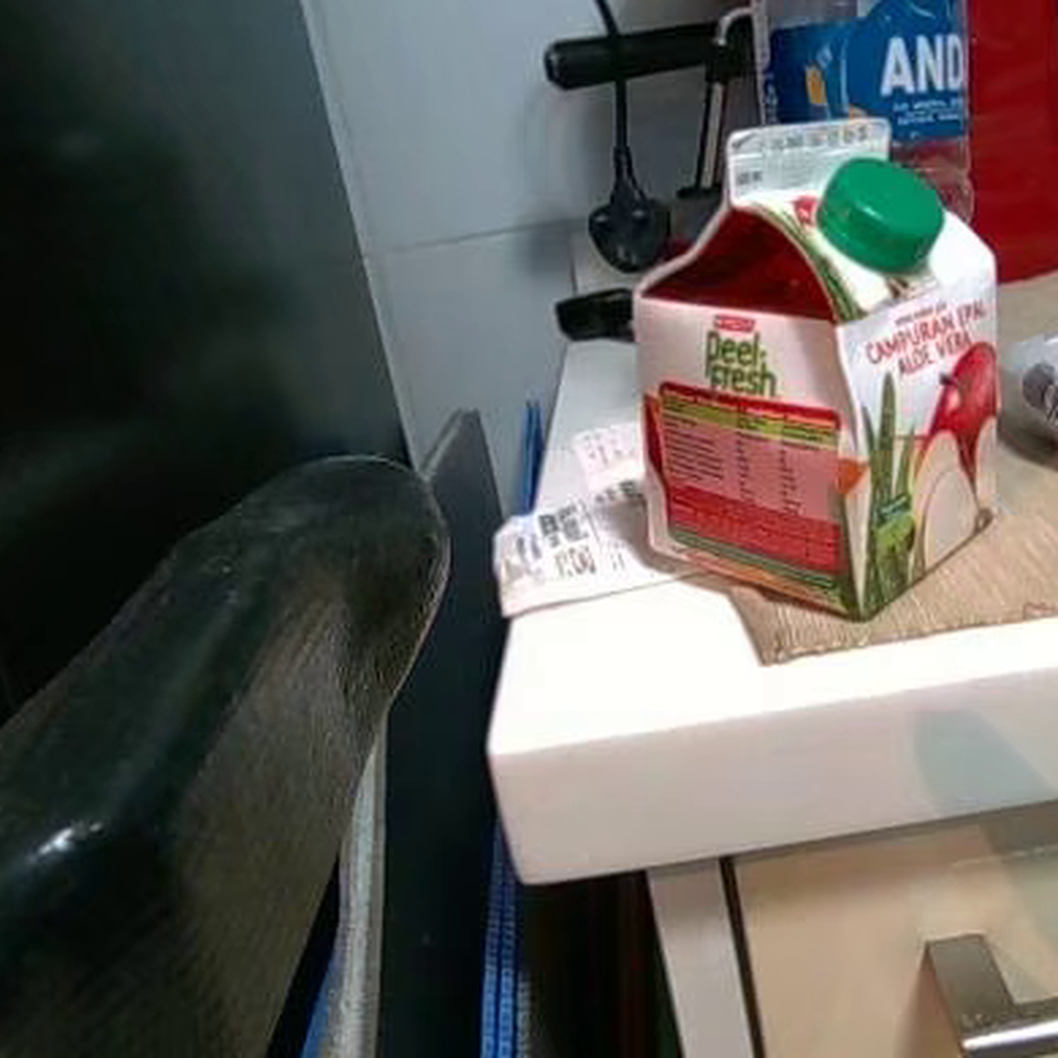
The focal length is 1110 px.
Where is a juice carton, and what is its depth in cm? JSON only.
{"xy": [817, 340], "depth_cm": 23.0}
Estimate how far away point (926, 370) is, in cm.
24.7
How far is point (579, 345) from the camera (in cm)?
60.5
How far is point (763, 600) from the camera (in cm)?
26.3
